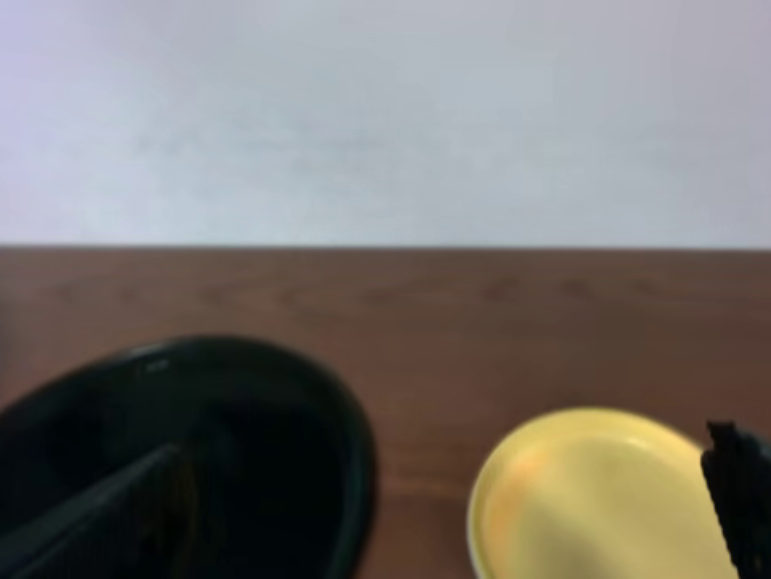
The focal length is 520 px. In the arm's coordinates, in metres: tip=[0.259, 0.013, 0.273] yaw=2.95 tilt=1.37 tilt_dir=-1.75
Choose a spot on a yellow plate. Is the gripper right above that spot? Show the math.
Yellow plate: pixel (598, 502)
Spot straight below the gripper: below the picture
Offset right in the picture ≈ 0.103 m
Offset up in the picture ≈ 0.158 m
Picture right, in the arm's axes = (cos(yaw), sin(yaw)) = (cos(2.95), sin(2.95)) = (-0.982, 0.190)
Picture up, in the arm's axes = (-sin(yaw), cos(yaw)) = (-0.190, -0.982)
Move = offset right × picture right + offset up × picture up = 0.103 × (-0.982, 0.190) + 0.158 × (-0.190, -0.982) = (-0.131, -0.136) m
Goal = tip + move = (0.259, 0.013) + (-0.131, -0.136) = (0.128, -0.123) m
Length of the move = √((-0.131)² + (-0.136)²) = 0.189 m
Lined up (within 0.02 m)? 0.189 ≥ 0.02, so no
